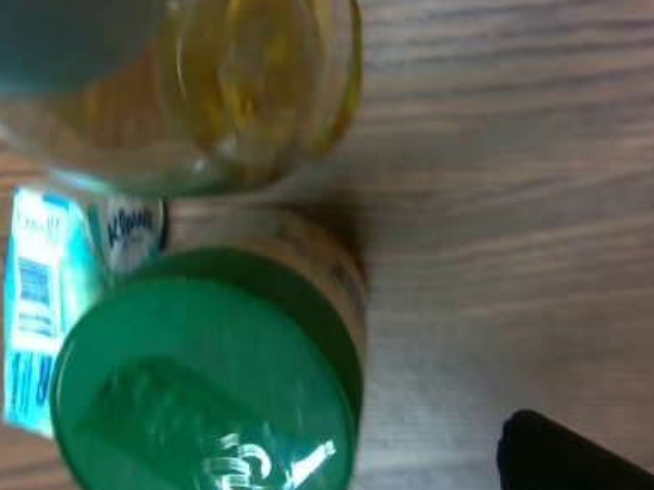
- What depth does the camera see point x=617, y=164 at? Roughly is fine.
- 7 inches
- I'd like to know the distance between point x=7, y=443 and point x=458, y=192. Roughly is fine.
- 8 inches
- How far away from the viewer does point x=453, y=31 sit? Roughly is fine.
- 7 inches
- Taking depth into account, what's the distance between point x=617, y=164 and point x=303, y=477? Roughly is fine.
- 5 inches
